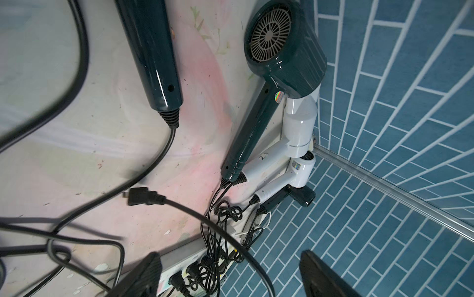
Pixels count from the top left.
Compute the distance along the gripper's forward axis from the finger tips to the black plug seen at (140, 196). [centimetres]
roughly 9.6cm
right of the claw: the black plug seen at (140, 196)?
no
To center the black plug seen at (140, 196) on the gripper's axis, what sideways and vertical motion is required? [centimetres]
10.8cm left, 3.8cm down
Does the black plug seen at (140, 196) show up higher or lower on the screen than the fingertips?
higher
